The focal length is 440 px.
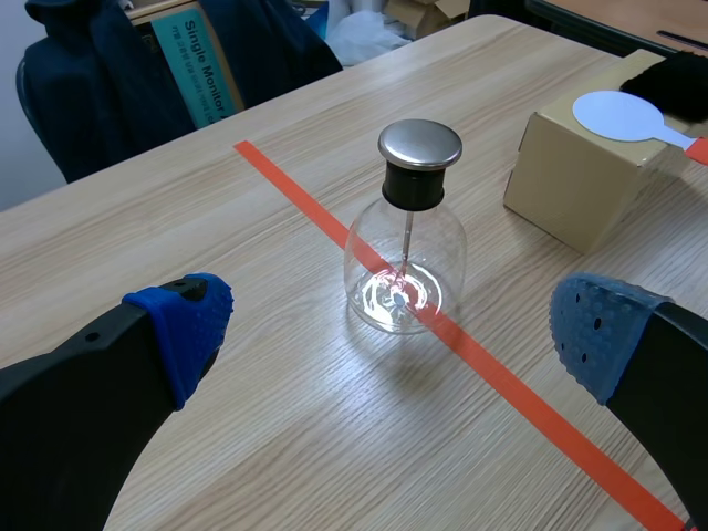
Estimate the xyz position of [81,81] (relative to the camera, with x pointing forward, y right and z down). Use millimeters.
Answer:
(518, -333, -234)

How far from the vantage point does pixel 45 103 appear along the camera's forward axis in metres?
0.526

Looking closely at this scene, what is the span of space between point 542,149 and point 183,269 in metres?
0.337

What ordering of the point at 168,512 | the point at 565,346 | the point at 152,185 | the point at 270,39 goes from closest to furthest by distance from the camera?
the point at 565,346 < the point at 168,512 < the point at 152,185 < the point at 270,39

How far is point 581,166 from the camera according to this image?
13.84 inches

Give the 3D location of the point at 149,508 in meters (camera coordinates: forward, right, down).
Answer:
(0.276, -0.133, 0.150)

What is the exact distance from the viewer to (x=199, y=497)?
27.9cm

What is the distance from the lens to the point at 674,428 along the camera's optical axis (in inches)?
3.13

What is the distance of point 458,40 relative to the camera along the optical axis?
679mm

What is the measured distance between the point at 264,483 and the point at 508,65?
621 mm

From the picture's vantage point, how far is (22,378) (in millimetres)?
60

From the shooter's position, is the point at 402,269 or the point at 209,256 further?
the point at 209,256

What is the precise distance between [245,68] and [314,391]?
1.556 ft

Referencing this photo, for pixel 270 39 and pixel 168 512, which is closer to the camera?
pixel 168 512

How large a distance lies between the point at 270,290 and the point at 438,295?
0.148m

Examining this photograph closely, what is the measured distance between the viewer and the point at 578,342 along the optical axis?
10.1cm

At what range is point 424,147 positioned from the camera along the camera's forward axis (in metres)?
0.251

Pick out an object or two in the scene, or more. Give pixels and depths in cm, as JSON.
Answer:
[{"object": "flask", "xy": [404, 260], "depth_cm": 30.2}]
